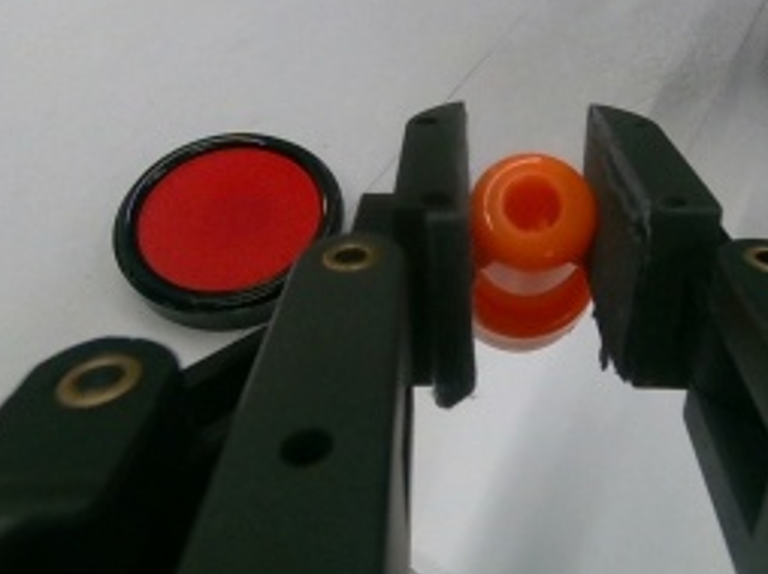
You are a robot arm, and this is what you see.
Counting items across the picture from one side, which side, right or left, should you count from for the orange plastic knob to be counted before the red disc?
Answer:
right
Put a dot at the midpoint of the orange plastic knob and the red disc: is the red disc to the dot's right or left?
Answer:
left
